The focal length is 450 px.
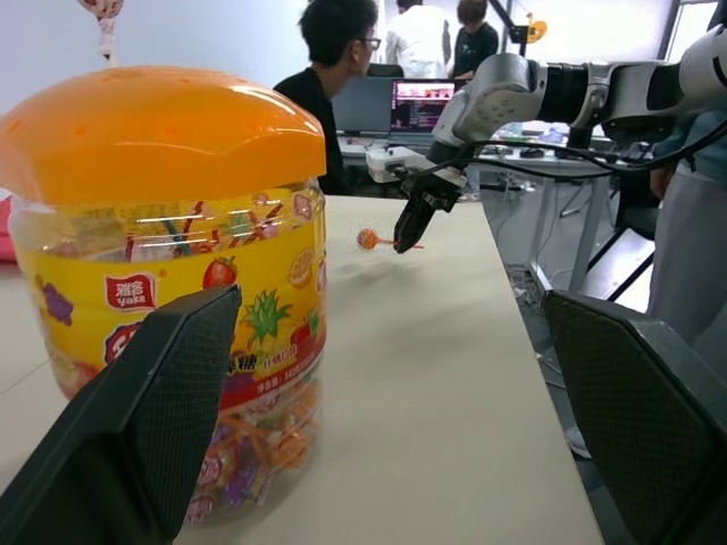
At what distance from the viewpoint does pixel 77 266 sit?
0.502 feet

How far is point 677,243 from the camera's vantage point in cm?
86.7

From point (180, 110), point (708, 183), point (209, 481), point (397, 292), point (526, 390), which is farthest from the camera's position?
point (708, 183)

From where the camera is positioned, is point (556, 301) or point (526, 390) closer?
point (556, 301)

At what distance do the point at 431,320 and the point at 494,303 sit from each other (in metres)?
0.08

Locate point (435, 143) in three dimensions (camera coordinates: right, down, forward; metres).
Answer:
(0.081, -0.146, 0.500)

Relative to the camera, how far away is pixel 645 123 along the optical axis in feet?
1.33

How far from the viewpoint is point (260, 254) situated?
0.17m

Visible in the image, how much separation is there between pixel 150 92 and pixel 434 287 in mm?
387

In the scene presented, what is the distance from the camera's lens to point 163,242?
0.15m

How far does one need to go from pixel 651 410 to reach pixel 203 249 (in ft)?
0.45

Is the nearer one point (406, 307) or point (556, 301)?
point (556, 301)

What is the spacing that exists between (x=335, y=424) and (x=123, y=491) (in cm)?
24.9

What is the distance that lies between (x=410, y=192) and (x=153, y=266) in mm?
376

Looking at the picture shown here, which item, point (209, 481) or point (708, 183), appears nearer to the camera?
point (209, 481)

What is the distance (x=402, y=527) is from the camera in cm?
23.0

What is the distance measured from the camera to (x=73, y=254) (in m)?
0.15

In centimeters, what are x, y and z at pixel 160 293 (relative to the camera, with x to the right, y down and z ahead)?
(-7.0, 0.6, 15.6)

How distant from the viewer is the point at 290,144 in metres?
0.16

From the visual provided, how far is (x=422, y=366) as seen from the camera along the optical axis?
0.36 meters

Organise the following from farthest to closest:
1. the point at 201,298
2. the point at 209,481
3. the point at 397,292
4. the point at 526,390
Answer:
the point at 397,292
the point at 526,390
the point at 209,481
the point at 201,298

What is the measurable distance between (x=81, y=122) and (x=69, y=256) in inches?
1.78

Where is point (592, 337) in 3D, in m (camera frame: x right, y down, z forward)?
(0.041, 0.011, 0.081)
